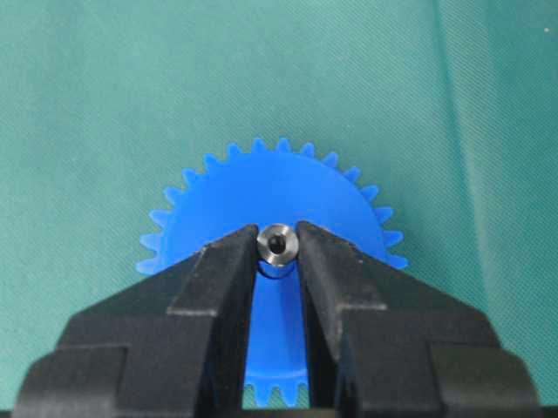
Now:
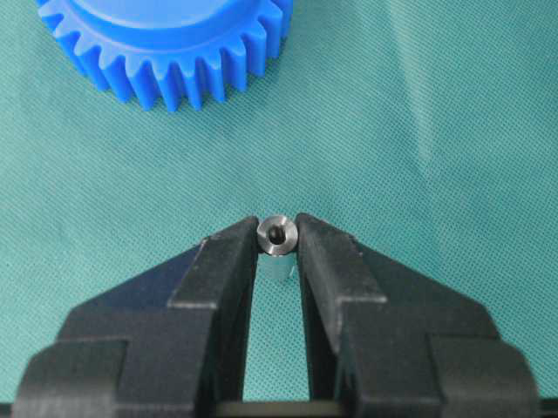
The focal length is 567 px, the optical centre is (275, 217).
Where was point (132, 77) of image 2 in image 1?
out of view
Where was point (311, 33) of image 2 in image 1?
hidden
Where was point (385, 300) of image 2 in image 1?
on the gripper
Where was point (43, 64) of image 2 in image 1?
hidden
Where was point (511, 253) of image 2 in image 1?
out of view
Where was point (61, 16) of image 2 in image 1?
hidden
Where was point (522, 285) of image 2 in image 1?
out of view
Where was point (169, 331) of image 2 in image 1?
on the gripper
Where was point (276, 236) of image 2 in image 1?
moved
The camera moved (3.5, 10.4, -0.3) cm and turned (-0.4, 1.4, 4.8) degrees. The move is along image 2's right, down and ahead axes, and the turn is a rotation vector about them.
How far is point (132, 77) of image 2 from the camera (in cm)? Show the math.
In image 1: out of view, so can't triangulate
Depth ≈ 17.2 cm
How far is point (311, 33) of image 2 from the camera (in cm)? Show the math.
In image 1: hidden, so can't triangulate
Depth ≈ 20.3 cm
